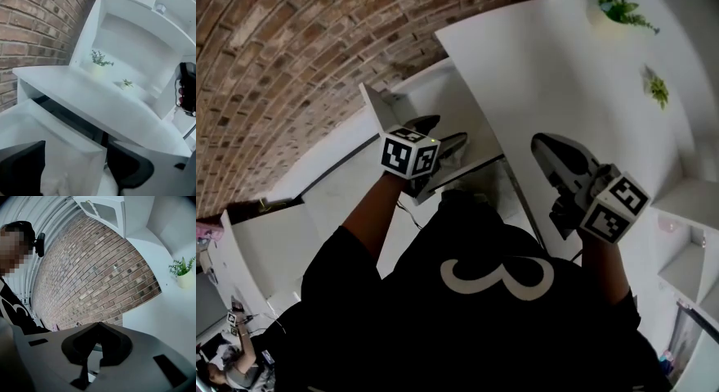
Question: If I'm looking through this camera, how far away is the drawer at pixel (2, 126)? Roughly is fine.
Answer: 15 centimeters.

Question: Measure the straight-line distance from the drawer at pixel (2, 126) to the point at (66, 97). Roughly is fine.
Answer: 24 centimeters.

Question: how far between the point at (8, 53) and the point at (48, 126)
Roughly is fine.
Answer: 34 centimeters.

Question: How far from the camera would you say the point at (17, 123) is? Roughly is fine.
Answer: 22 centimeters.

